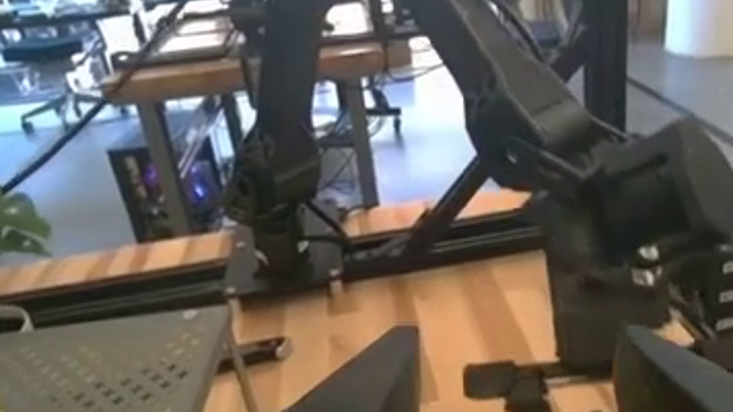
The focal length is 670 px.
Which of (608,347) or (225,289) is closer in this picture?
(608,347)

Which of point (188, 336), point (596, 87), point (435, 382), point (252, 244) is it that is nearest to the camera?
point (188, 336)

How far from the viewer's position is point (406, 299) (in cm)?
68.4

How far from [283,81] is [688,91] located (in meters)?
3.741

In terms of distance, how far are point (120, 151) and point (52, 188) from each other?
47.49 inches

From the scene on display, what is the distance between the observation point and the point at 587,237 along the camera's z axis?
41.3 cm

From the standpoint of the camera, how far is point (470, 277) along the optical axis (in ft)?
2.317

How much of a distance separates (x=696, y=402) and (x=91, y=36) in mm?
4182

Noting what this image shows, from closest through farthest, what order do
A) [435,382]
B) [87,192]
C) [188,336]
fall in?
[188,336], [435,382], [87,192]

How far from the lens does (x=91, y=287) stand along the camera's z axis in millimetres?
795

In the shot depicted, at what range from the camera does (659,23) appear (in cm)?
461.2

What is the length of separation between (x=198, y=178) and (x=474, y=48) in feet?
6.616

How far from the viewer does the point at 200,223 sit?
2212 millimetres

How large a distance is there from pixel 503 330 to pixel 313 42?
307 millimetres

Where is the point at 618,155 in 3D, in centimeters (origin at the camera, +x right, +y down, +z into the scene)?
(15.8, -3.2, 40.2)

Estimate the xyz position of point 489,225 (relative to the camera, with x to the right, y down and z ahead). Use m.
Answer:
(0.144, 0.023, 0.768)

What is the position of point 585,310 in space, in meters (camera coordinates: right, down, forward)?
(0.135, 0.064, 0.396)

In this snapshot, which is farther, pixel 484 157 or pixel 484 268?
pixel 484 268

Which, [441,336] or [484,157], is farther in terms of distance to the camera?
[441,336]

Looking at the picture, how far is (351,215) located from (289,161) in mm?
235

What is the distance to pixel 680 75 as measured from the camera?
4052 mm

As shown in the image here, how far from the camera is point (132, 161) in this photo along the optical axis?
254.6 cm

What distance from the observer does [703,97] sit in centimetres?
362.8
